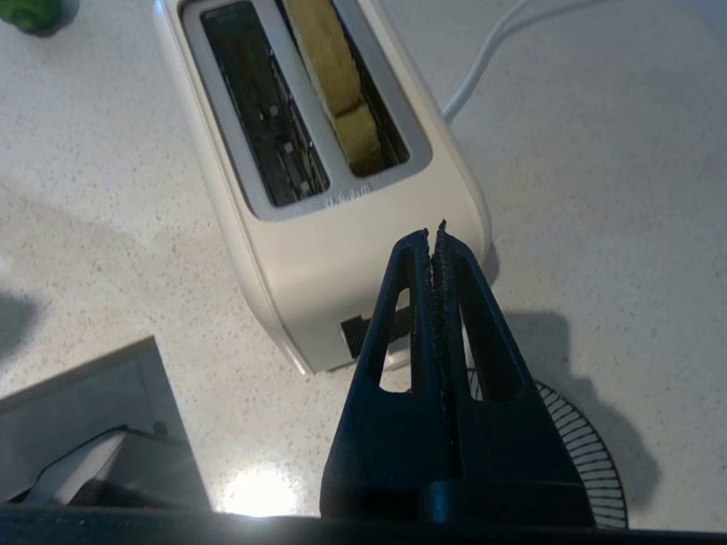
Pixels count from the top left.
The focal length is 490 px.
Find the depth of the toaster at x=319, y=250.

22.4 cm or so.

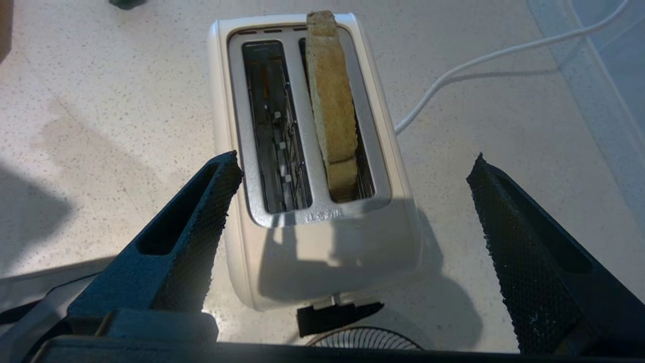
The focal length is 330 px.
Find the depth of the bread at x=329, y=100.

15.9 cm or so.

